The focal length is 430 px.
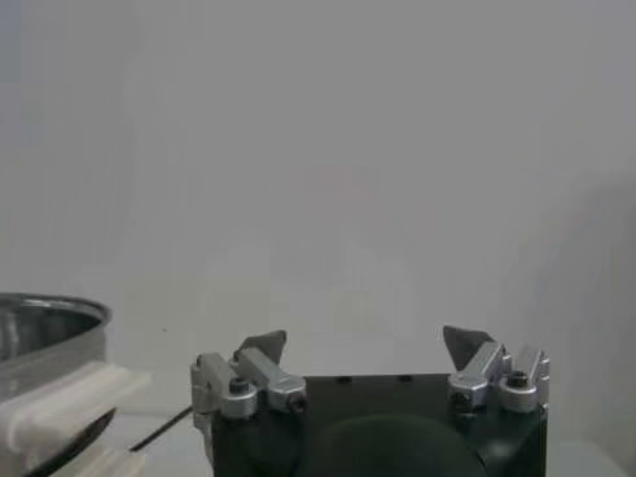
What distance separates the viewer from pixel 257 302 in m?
0.597

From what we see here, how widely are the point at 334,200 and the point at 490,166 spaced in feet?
0.681

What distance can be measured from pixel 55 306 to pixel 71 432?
22.0 centimetres

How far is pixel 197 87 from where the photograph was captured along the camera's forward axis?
0.615 meters

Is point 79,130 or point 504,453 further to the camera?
point 79,130

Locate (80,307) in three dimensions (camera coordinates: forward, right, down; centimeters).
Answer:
(39.0, -20.7, 6.1)

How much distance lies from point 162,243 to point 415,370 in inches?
15.57

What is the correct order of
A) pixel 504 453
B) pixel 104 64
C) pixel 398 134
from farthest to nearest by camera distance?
pixel 104 64 → pixel 398 134 → pixel 504 453

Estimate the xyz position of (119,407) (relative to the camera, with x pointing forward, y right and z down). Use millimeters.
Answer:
(651, -292, 251)

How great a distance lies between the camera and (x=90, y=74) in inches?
25.46

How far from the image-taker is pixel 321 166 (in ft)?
1.906

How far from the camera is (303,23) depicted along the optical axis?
562 mm

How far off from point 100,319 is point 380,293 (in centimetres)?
33.8

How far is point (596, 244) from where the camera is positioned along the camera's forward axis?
0.520 m

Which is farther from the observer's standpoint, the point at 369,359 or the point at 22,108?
the point at 22,108

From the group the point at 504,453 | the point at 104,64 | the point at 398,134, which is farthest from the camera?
the point at 104,64

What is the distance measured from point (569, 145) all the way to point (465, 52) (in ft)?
0.582

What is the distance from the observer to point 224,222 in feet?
2.005

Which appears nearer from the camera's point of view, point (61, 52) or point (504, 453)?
point (504, 453)

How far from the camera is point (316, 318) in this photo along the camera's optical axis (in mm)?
580

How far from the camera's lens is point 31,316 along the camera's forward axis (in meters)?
0.420

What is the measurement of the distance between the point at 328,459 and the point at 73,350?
221mm

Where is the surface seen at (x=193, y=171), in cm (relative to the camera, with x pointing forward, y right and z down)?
(61.6, -17.3, -9.3)
